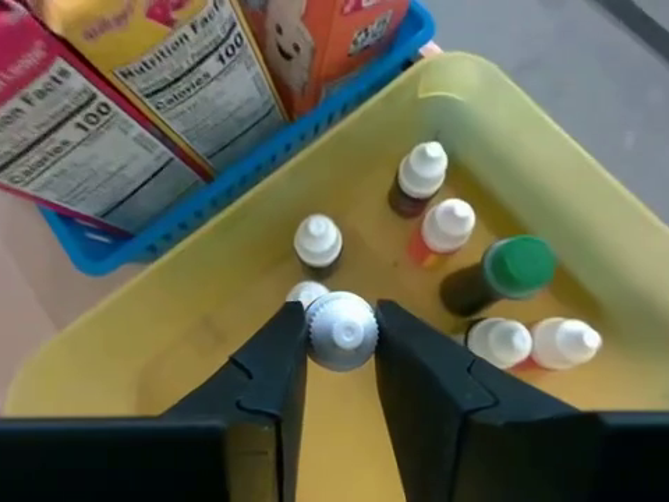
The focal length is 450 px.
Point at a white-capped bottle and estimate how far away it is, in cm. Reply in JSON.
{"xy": [342, 331], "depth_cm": 9.1}
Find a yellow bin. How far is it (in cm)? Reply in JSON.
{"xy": [643, 279], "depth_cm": 14.2}
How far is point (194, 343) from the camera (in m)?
0.19
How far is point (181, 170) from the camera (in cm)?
16.9
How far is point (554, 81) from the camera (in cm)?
116.9
